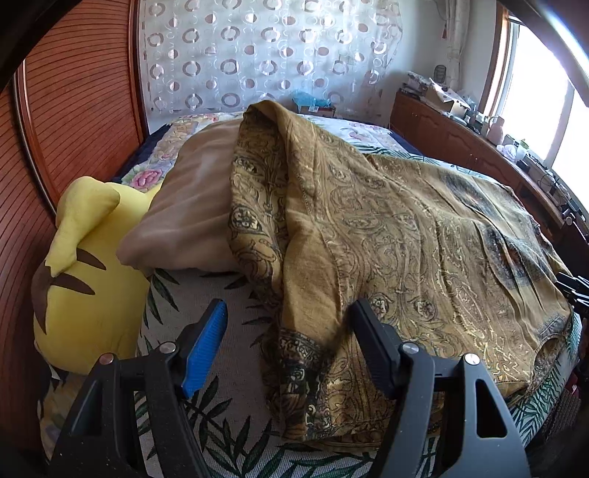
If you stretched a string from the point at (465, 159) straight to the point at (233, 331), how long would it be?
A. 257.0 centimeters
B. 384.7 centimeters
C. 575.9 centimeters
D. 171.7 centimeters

D

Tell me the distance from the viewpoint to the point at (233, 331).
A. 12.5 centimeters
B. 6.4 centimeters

A

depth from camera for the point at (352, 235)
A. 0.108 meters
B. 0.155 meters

B

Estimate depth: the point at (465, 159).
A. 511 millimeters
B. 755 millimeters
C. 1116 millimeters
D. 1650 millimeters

C

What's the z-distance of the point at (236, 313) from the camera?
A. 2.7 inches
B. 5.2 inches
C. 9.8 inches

B

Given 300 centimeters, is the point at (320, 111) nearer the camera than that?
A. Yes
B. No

A

